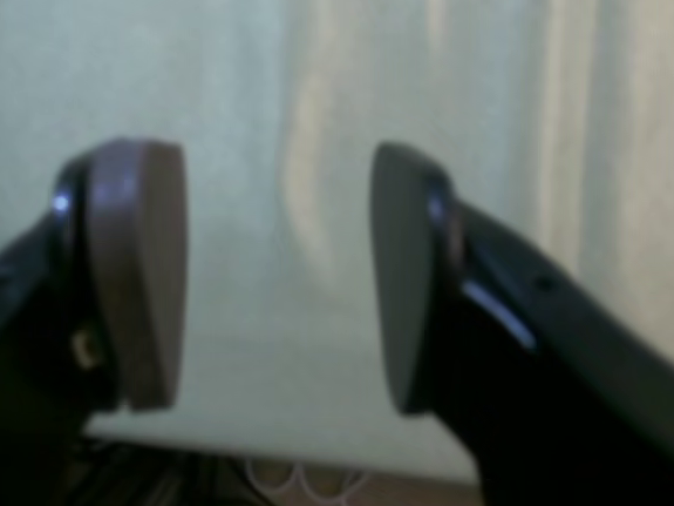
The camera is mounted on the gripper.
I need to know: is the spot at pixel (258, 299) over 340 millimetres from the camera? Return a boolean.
false
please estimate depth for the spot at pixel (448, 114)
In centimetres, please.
24 centimetres
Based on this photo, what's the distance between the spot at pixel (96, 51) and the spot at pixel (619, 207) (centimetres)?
20 centimetres
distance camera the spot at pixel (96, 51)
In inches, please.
9 inches
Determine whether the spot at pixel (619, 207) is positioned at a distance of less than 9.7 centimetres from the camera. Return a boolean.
false
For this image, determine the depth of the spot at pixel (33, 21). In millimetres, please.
226 millimetres
